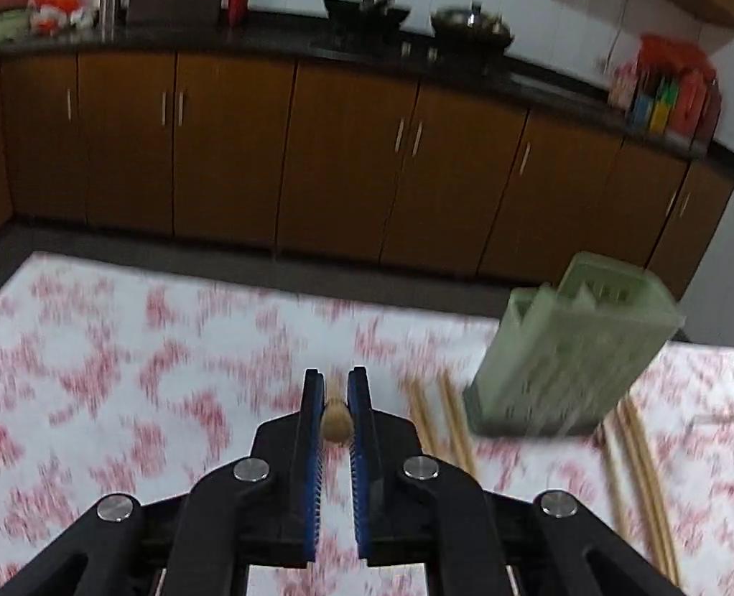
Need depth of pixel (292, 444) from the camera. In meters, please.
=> Looks like 0.09 m.
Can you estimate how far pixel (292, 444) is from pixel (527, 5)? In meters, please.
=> I get 2.03 m.
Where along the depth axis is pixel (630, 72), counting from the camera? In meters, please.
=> 1.59 m, roughly.
